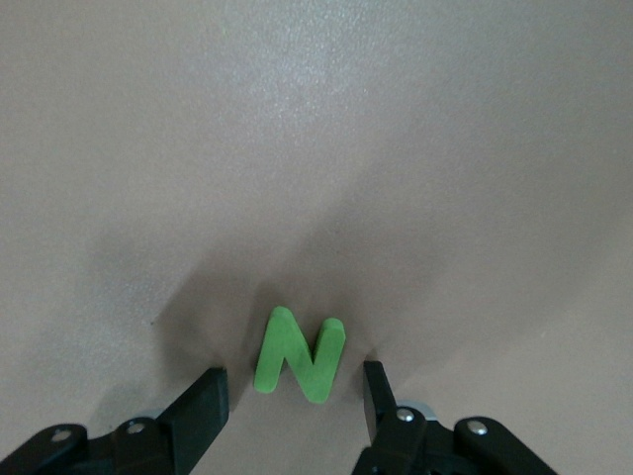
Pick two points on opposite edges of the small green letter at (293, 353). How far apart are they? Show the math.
Physical size ~ 2.9 cm
Edge pixels: (262, 346), (337, 364)
Size in the image = sqrt((337 - 262)**2 + (364 - 346)**2) = 77 px
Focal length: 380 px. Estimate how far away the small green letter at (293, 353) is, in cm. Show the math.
Distance from the camera = focal length * physical size / size in the image = 380 * 2.9 / 77 = 14.3 cm
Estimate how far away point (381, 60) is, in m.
0.13
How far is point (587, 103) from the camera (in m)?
0.14
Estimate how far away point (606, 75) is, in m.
0.14
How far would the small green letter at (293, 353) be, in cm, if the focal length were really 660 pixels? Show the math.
Distance from the camera = focal length * physical size / size in the image = 660 * 2.9 / 77 = 24.9 cm
